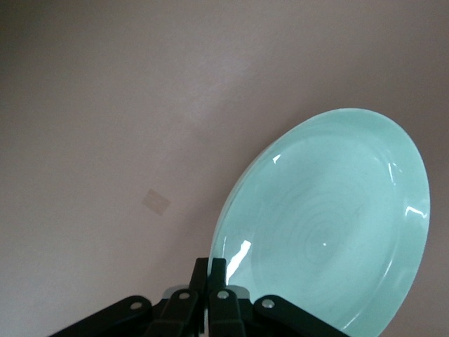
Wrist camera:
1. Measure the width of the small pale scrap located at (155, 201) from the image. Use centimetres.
2.8 centimetres
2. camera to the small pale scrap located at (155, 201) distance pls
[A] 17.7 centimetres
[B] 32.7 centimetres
B
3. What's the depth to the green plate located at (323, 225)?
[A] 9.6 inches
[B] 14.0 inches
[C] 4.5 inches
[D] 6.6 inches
D
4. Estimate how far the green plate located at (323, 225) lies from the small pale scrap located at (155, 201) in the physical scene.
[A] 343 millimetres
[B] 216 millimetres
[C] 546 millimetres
B
